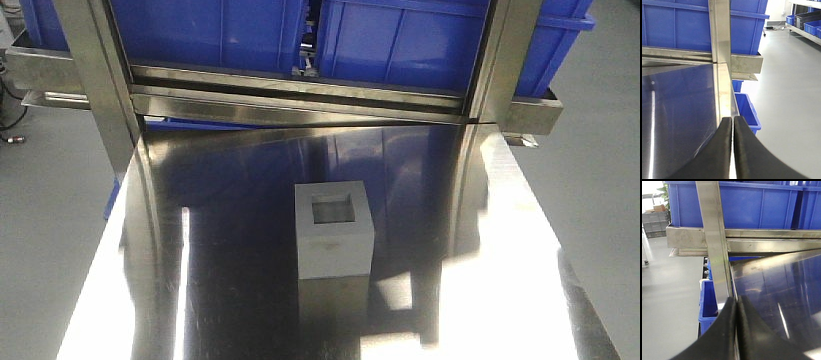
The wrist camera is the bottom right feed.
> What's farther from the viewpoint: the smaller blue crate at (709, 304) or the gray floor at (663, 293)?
The gray floor.
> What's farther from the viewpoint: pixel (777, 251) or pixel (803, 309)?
Pixel (777, 251).
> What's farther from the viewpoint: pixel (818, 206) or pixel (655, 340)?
Pixel (655, 340).
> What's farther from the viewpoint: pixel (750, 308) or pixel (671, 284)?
Pixel (671, 284).
